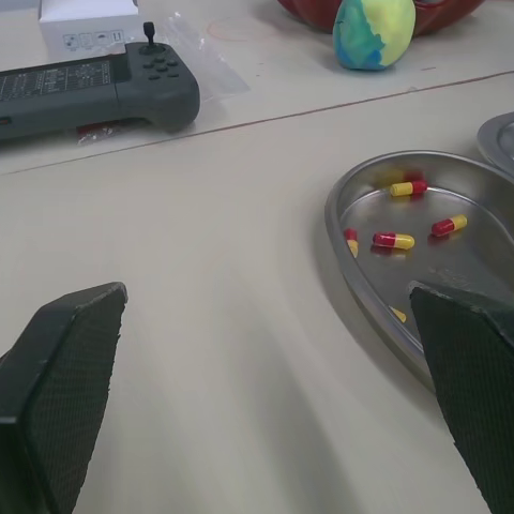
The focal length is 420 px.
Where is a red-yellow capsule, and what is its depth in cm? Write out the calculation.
Position in the image: (388, 240)
Opposite edges: (373, 238), (413, 242)
Size in the image = sqrt((413 - 373)**2 + (242 - 238)**2) = 40 px
True size ~ 2.1 cm
Distance = focal length * true size / size in the image = 420 * 2.1 / 40 = 22.1 cm
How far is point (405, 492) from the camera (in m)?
0.135
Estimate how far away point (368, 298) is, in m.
0.172
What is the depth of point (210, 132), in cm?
31.2
